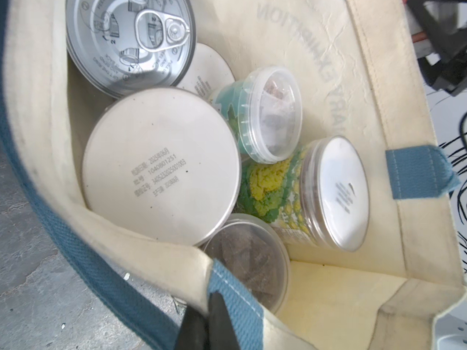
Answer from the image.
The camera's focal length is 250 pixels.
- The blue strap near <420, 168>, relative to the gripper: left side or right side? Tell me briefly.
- right
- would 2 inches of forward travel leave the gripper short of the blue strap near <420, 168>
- Yes.
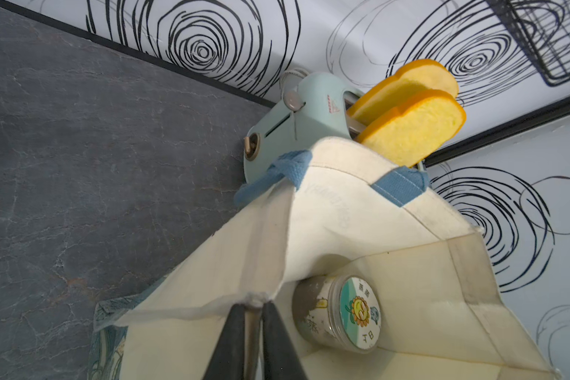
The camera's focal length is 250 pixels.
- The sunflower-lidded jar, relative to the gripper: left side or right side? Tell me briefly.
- right
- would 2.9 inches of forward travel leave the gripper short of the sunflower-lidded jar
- Yes.
